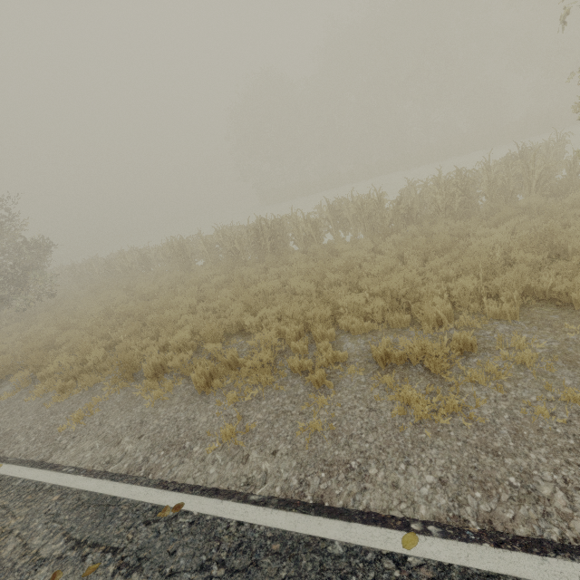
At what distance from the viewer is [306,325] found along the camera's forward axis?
22.1 ft

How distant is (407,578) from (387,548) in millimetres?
226

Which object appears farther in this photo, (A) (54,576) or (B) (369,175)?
(B) (369,175)

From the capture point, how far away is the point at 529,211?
28.5 feet

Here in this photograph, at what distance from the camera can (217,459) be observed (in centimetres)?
393

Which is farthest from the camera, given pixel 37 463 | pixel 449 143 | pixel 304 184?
pixel 304 184

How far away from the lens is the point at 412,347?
4246 mm

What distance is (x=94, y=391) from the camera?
6656 millimetres

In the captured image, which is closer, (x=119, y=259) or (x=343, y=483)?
(x=343, y=483)

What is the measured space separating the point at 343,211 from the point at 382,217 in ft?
7.60

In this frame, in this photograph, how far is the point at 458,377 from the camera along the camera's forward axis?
13.1 ft

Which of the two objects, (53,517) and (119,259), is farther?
(119,259)

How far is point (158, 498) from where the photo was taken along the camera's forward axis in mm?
3484

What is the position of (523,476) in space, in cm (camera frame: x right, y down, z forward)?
(220, 176, 274)

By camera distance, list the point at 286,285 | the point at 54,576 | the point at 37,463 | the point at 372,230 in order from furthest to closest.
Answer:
the point at 372,230 > the point at 286,285 > the point at 37,463 > the point at 54,576

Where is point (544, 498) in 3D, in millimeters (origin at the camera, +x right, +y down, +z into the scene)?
(2217, 1822, 2529)

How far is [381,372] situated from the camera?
4.53m

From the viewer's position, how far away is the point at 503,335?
4.48 m

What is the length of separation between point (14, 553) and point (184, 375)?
320 cm

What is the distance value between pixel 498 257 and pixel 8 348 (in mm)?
17118
